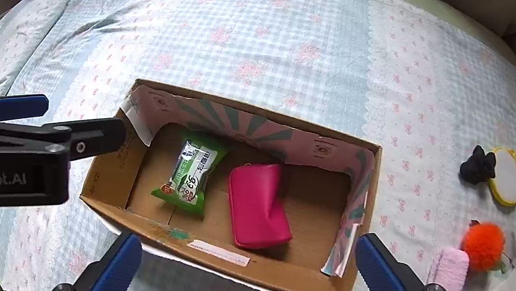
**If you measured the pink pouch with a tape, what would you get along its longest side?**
approximately 0.099 m

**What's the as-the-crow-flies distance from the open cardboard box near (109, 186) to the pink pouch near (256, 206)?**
approximately 0.195 m

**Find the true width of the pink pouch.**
approximately 0.062 m

